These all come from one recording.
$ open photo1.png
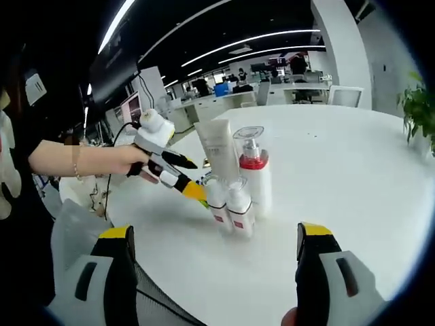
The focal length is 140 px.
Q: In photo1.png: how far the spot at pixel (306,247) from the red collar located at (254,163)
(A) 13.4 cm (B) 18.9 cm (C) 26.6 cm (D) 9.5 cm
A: A
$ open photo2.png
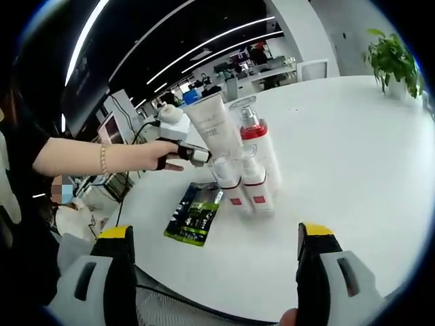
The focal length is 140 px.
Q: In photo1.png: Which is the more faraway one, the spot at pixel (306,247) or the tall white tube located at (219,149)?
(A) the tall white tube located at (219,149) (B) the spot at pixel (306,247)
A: A
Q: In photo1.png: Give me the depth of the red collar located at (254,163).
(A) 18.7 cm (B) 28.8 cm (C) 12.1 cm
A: A
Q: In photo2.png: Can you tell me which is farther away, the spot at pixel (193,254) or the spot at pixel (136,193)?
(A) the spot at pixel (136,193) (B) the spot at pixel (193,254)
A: A
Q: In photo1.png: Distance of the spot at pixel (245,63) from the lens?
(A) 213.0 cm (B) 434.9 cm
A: B
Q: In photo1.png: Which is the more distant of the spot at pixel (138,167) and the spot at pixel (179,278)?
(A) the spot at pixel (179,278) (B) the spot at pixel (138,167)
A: B
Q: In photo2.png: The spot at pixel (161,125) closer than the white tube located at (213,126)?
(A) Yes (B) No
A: B
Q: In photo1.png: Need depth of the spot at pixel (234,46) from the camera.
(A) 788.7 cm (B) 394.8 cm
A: B
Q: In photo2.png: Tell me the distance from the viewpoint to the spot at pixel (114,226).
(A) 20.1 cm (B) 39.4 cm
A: B
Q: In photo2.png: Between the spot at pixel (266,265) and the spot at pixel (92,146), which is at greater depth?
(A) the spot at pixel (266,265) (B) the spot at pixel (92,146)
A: B
